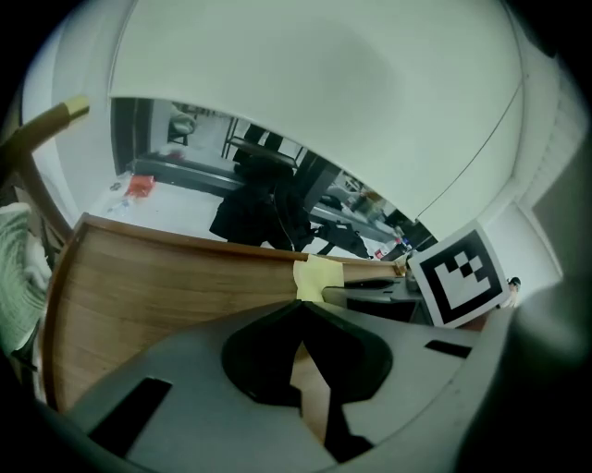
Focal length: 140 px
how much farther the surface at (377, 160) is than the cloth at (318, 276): 28.8 centimeters
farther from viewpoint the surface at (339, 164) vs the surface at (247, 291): The surface at (339, 164)
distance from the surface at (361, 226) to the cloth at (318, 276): 100.9 centimeters
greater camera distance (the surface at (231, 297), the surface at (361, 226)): The surface at (361, 226)
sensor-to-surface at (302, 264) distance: 20.1 centimeters
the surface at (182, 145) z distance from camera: 66.2 centimeters
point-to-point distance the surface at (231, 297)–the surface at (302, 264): 10.5 centimeters
